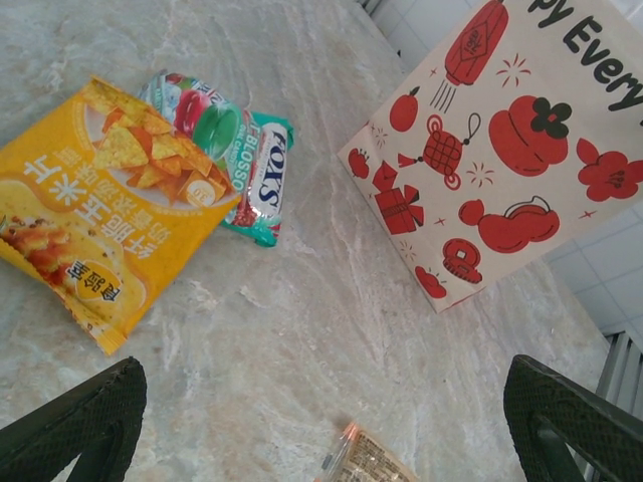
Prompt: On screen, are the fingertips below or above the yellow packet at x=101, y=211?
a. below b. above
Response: a. below

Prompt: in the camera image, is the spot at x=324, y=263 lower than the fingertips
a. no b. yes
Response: a. no

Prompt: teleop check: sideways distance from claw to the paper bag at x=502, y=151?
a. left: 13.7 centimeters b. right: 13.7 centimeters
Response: b. right: 13.7 centimeters

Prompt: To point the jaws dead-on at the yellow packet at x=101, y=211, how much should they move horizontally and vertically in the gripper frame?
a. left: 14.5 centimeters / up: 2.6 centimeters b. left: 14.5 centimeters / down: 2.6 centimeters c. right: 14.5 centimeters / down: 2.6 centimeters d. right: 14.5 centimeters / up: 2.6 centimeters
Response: b. left: 14.5 centimeters / down: 2.6 centimeters

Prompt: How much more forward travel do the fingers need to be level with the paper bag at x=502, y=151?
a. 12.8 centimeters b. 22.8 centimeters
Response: b. 22.8 centimeters

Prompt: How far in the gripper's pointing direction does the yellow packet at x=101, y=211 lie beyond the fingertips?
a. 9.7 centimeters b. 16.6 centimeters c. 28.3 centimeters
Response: b. 16.6 centimeters

